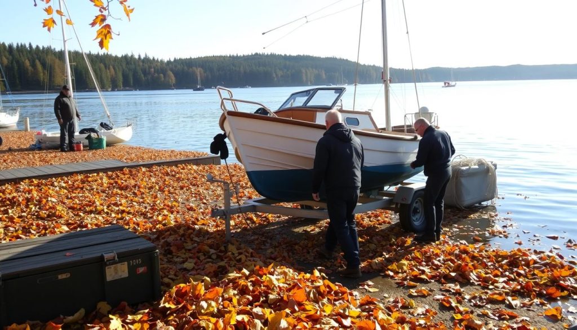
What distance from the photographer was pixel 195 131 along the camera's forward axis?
1591 inches

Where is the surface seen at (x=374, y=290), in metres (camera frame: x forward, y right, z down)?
(6.06, 1.00, 1.46)

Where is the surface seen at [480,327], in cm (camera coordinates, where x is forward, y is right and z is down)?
(498, 184, 155)

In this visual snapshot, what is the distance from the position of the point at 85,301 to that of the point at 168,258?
2137 mm

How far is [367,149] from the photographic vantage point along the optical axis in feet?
28.1

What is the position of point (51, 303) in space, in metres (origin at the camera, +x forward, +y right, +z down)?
(4.55, -2.07, 1.21)

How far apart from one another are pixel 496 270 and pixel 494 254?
792 mm

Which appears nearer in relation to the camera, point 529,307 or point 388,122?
point 529,307

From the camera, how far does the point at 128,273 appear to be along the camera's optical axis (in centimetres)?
493

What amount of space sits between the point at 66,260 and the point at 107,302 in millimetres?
554

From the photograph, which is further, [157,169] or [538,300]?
[157,169]

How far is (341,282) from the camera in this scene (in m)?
6.39

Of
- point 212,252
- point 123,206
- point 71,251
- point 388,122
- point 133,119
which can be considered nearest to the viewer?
point 71,251

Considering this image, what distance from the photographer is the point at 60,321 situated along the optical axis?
4512 millimetres

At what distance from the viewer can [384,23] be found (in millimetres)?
12727

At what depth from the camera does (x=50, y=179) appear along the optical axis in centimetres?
1186

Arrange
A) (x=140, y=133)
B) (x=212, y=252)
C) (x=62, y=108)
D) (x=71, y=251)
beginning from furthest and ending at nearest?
(x=140, y=133) → (x=62, y=108) → (x=212, y=252) → (x=71, y=251)

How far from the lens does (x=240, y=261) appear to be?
263 inches

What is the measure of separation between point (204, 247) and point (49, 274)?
2820 mm

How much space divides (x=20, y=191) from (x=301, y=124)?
6482mm

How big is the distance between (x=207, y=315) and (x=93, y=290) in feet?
3.68

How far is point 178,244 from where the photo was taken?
733 centimetres

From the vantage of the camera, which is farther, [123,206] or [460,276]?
[123,206]
